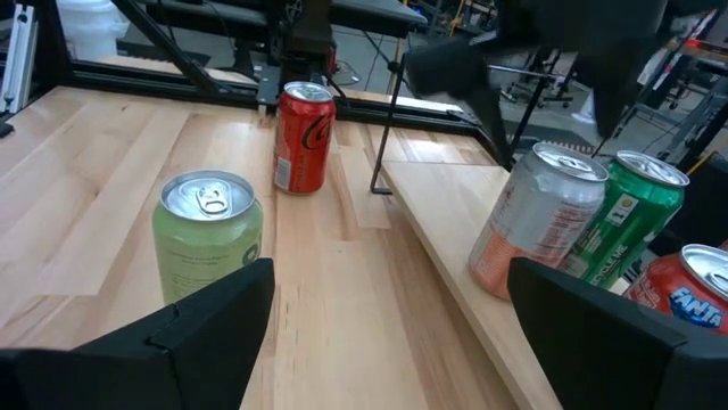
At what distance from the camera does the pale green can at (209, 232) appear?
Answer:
About 213 mm.
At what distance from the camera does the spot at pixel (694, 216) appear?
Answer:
About 1820 mm.
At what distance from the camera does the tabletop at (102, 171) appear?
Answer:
About 414 mm.
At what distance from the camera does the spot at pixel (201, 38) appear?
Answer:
About 1142 mm.
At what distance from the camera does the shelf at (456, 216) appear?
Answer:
About 403 mm.
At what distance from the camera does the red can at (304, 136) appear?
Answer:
About 406 mm.
